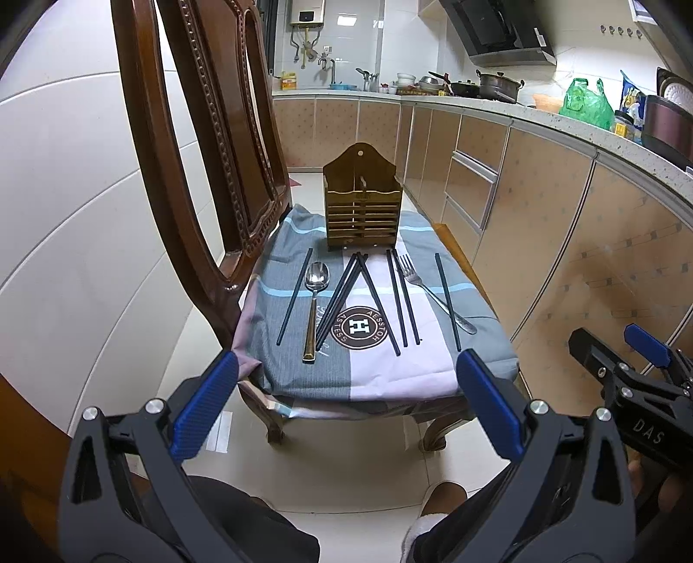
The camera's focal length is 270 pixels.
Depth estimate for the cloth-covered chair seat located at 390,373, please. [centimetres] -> 30.2cm
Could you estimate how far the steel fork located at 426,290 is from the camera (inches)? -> 16.7in
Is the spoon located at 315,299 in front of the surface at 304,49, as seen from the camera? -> yes
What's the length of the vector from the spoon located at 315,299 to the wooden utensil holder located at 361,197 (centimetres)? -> 19.3cm
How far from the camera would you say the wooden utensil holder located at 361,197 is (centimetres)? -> 45.4cm
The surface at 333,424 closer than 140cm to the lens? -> yes
